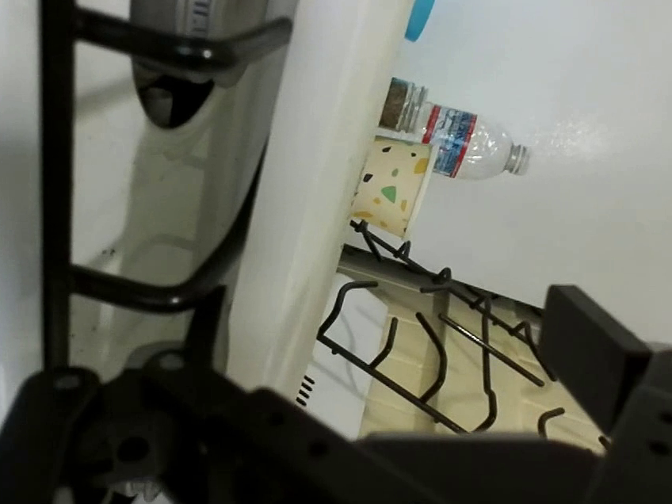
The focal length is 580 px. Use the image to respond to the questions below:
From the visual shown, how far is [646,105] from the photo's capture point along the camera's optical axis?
2.240ft

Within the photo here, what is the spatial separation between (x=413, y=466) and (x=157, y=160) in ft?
0.518

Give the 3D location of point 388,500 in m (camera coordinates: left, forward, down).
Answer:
(-0.006, 0.073, 0.031)

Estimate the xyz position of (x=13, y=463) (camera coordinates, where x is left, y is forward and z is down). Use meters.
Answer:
(0.048, 0.083, 0.032)

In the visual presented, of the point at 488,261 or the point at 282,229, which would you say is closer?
the point at 282,229

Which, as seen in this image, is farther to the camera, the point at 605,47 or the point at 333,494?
the point at 605,47

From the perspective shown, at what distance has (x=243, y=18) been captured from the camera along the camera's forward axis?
0.206 metres

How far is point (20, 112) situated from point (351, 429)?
53.9 centimetres

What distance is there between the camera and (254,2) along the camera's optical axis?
0.692 feet

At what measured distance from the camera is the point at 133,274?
222 millimetres

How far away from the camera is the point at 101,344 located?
8.39 inches

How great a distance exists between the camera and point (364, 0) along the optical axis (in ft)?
0.470

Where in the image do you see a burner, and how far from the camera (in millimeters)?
(201, 3), 174 millimeters

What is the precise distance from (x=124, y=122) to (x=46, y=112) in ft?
0.258

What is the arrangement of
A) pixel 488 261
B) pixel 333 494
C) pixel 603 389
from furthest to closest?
pixel 488 261, pixel 603 389, pixel 333 494

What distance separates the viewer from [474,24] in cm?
66.4

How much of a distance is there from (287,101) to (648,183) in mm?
687

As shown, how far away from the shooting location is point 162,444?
113 mm
